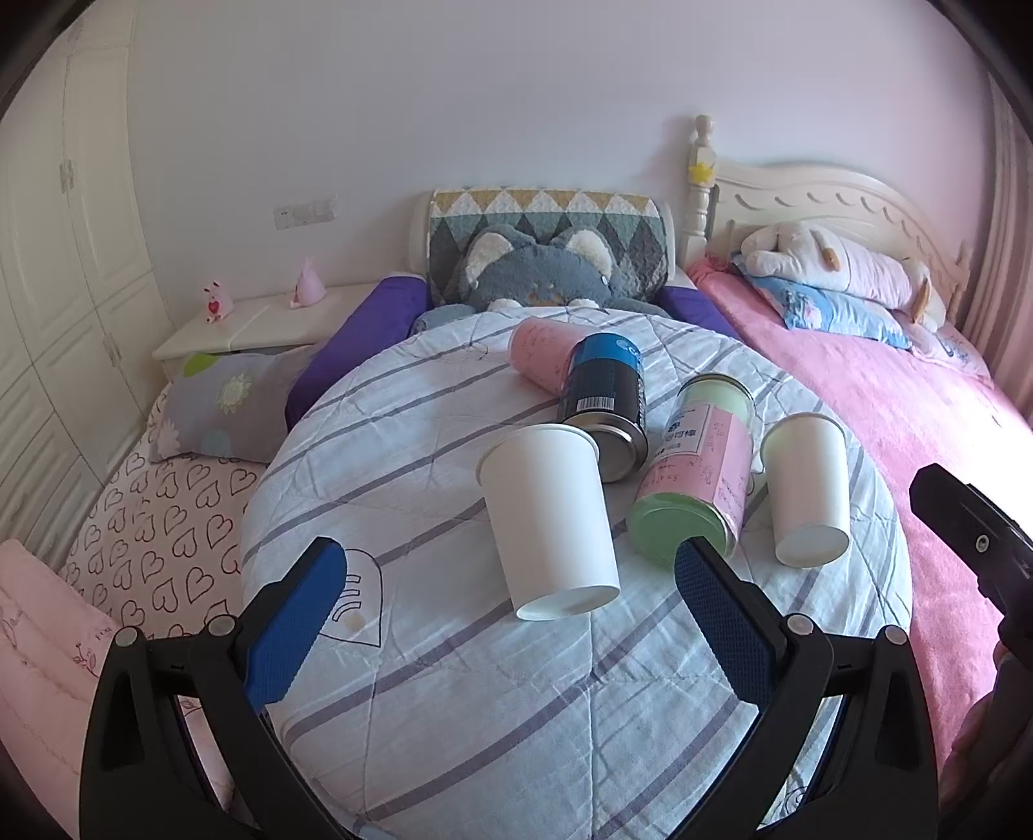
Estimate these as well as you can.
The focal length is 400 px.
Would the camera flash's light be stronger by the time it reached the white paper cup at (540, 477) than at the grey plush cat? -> yes
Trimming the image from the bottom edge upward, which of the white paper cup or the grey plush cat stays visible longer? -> the grey plush cat
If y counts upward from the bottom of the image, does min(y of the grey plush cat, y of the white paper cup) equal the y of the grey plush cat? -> no
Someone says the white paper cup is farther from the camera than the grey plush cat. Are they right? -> no
